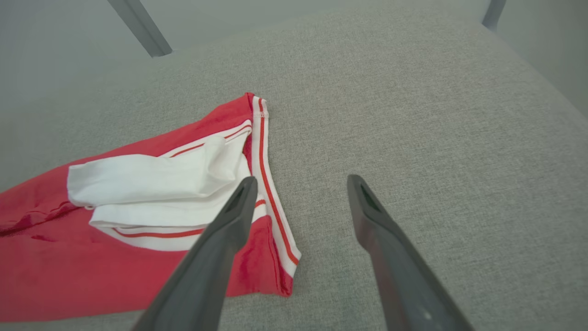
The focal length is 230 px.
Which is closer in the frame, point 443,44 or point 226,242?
point 226,242

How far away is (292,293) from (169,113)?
24.0 cm

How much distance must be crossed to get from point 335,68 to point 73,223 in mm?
312

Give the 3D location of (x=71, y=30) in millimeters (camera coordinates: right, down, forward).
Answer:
(-603, -367, 581)

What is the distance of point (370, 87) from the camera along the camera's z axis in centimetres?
23.7

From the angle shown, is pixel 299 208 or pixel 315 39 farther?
pixel 315 39

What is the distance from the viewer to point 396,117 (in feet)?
0.697

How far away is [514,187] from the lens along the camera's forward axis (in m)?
0.165

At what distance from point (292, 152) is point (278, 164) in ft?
0.059

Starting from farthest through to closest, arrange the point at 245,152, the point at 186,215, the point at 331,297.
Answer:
the point at 245,152 > the point at 186,215 > the point at 331,297

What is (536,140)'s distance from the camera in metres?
0.181

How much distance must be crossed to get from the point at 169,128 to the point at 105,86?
202 mm

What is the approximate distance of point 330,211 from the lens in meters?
0.178

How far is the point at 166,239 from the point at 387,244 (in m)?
0.172

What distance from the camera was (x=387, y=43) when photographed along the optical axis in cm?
27.3

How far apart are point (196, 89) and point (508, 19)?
910mm

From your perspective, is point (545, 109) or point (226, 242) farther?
point (545, 109)

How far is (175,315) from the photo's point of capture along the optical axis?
0.178 feet

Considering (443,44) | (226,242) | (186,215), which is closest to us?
(226,242)

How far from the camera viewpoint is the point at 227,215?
83 mm

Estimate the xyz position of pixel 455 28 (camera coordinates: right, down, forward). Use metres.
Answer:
(0.205, -0.173, 0.277)

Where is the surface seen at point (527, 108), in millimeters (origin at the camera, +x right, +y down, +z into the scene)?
(213, -52, 198)

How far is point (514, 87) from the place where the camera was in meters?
0.214
